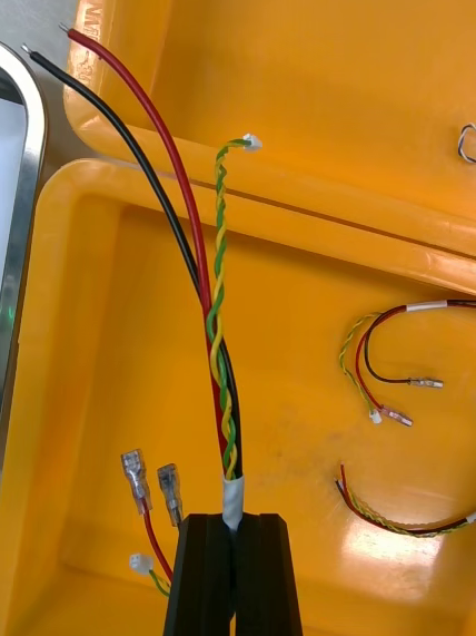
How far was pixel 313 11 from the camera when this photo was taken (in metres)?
0.227

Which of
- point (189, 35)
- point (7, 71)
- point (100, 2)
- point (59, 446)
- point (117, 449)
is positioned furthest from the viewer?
point (117, 449)

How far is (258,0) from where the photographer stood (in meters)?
0.227

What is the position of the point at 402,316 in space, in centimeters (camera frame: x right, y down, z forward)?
(9.9, -0.1, 26.6)

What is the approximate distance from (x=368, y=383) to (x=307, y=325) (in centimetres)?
5.4

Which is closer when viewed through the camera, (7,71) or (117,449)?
(7,71)

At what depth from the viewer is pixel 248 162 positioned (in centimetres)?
18.7

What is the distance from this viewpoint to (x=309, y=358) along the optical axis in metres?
0.274

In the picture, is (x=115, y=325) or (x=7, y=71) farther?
(x=115, y=325)

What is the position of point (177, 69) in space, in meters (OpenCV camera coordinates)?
(-0.033, -0.135, 0.236)

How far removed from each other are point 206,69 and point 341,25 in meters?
0.075

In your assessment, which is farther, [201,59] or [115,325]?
[115,325]

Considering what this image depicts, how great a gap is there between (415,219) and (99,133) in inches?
5.53

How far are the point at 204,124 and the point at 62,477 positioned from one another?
0.238 m

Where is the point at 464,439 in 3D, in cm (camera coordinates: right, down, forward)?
(14.6, 7.8, 28.3)

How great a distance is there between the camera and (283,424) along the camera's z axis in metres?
0.285

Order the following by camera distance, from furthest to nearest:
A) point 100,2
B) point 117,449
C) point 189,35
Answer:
point 117,449 > point 189,35 > point 100,2

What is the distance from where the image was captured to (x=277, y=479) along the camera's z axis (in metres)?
0.295

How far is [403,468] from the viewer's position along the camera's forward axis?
0.289 m

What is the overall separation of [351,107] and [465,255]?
4.13 inches

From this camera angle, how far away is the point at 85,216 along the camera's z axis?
8.11 inches

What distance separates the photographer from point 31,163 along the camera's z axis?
0.735ft

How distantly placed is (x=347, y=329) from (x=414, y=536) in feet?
0.507
